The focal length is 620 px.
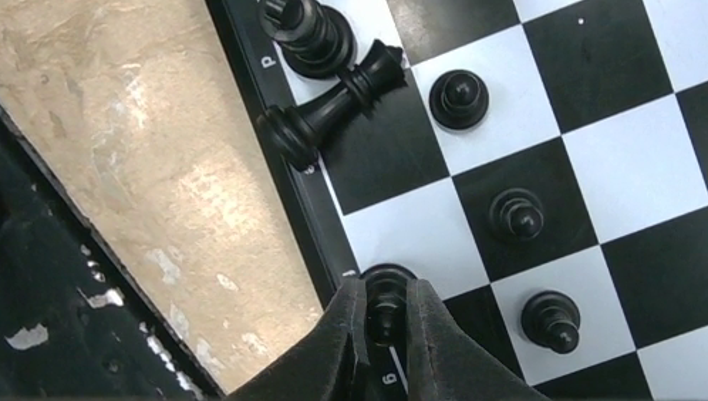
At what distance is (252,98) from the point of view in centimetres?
17.6

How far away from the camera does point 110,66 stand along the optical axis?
19.7cm

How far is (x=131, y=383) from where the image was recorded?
19.8cm

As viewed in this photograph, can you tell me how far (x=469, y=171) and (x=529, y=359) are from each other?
5.5 cm

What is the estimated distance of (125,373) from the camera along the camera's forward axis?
0.198 m

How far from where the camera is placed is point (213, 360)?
0.197m

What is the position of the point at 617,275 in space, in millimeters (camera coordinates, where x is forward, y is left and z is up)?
(163, -72, -20)

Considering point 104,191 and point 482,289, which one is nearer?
point 482,289

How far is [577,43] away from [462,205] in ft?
0.172

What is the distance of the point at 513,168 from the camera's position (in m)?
0.166

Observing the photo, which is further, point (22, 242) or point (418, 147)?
point (22, 242)

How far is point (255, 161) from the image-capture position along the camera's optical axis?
0.192 meters

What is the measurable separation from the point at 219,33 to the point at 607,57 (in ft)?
0.347

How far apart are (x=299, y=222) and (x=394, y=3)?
6.5cm

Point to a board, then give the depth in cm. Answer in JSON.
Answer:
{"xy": [661, 20], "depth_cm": 15.9}

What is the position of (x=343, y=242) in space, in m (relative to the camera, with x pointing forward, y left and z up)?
(0.173, 0.003, -0.012)

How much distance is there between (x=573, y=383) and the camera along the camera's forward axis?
16.7 centimetres
